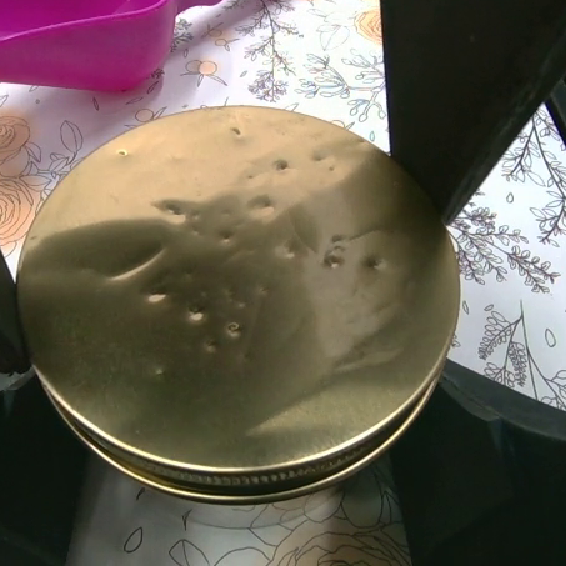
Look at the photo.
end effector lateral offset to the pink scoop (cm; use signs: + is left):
+5.7
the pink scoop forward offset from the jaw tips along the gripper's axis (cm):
8.9
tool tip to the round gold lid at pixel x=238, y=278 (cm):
6.5
